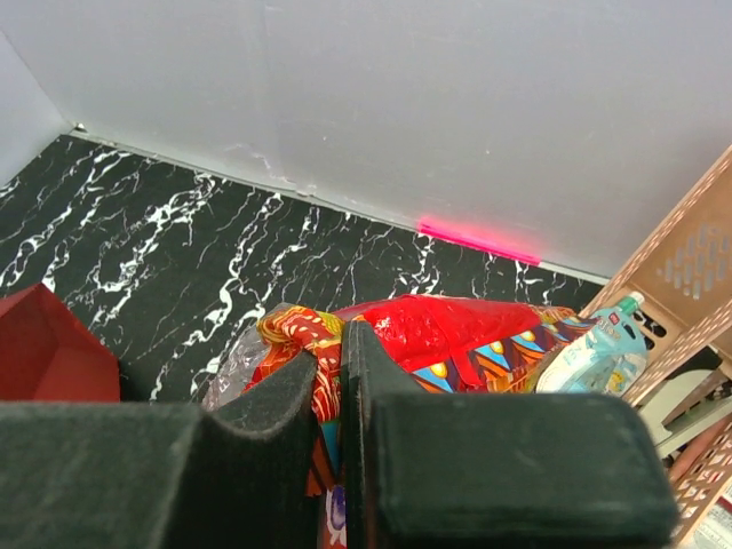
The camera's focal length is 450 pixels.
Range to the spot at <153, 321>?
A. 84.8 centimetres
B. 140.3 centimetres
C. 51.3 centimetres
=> C. 51.3 centimetres
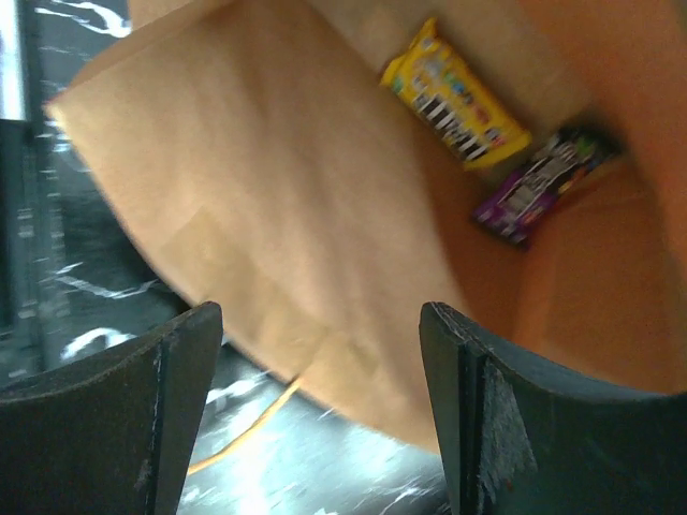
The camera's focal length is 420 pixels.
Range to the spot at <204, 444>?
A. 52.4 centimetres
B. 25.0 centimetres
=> B. 25.0 centimetres
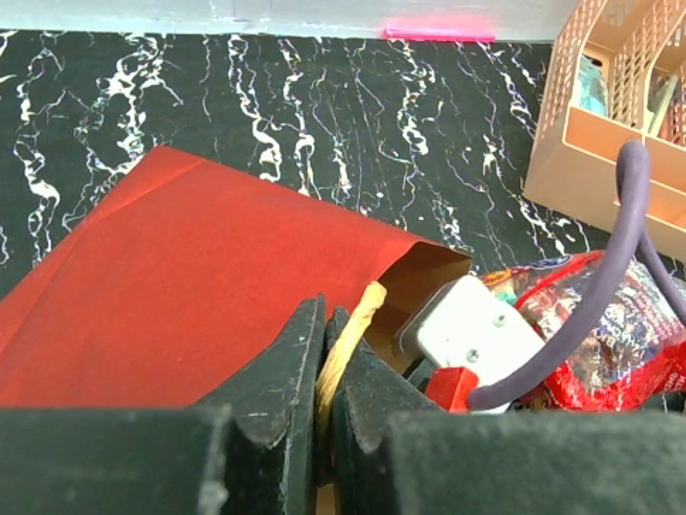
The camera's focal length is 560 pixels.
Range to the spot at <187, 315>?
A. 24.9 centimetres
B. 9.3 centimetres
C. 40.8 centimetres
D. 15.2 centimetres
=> A. 24.9 centimetres
